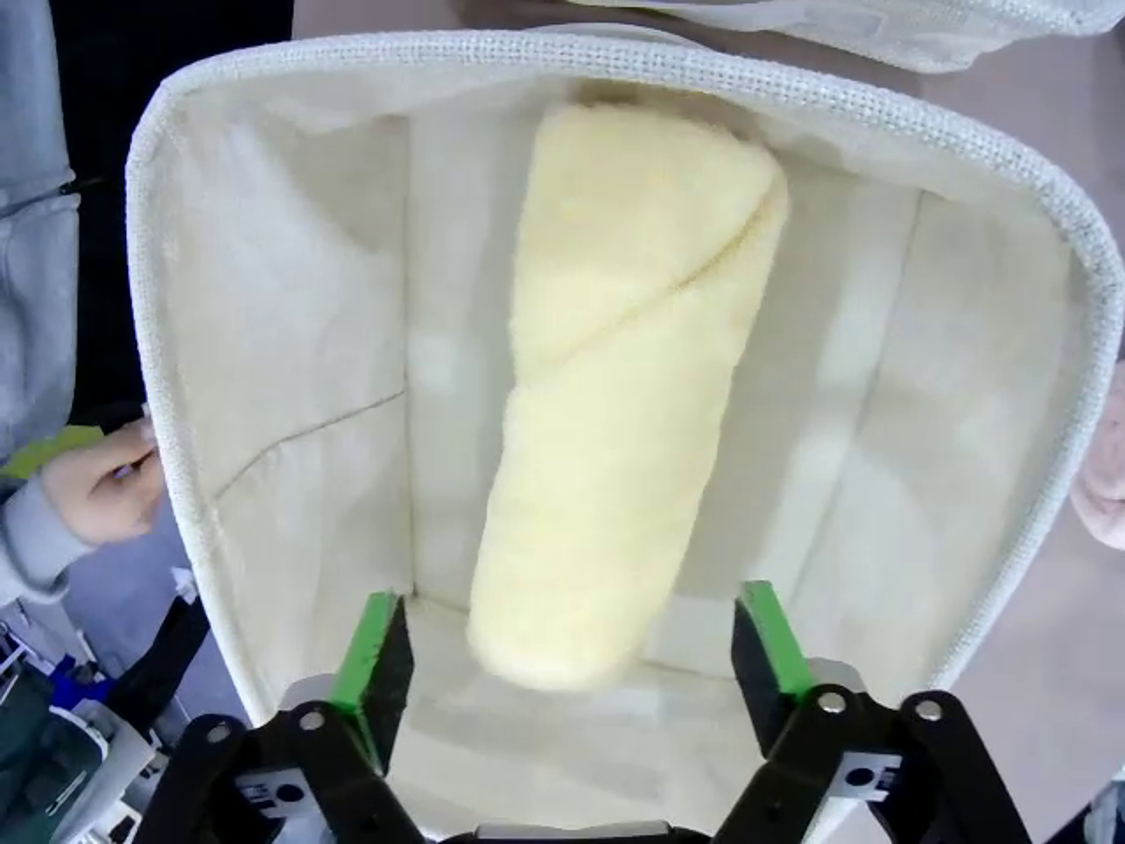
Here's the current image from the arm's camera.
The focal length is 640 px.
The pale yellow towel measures 6.8 cm across.
